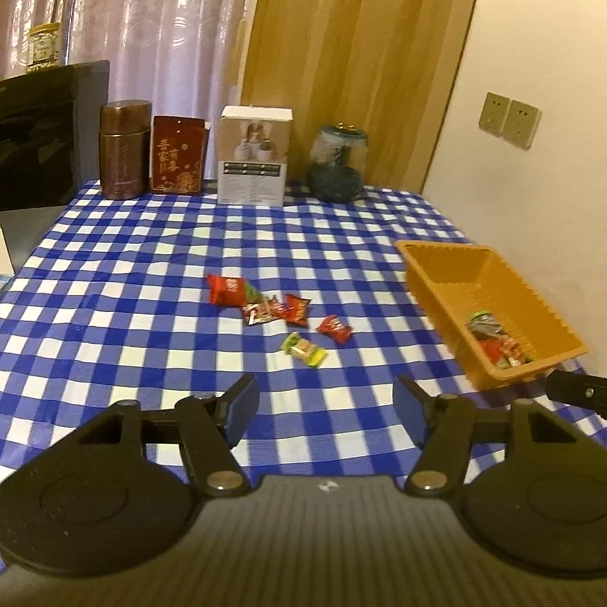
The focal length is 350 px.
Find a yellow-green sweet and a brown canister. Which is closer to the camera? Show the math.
Yellow-green sweet: pixel (304, 350), depth ≈ 38.6 cm
Brown canister: pixel (124, 150), depth ≈ 55.5 cm
Compare the depths: 38.6 < 55.5
Closer: yellow-green sweet
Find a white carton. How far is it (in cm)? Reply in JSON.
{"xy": [255, 157], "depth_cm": 61.8}
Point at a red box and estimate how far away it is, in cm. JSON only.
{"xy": [178, 154], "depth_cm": 60.8}
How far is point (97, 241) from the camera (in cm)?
48.5
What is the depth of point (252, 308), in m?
0.428
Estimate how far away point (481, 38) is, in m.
0.611
